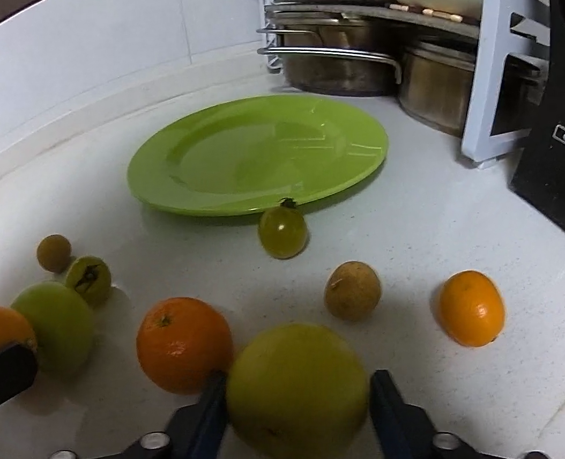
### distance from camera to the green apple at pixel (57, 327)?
Depth: 121 mm.

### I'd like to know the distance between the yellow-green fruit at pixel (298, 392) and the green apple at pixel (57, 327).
Estimated: 113 mm.

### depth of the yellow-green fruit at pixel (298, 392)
Depth: 87 mm.

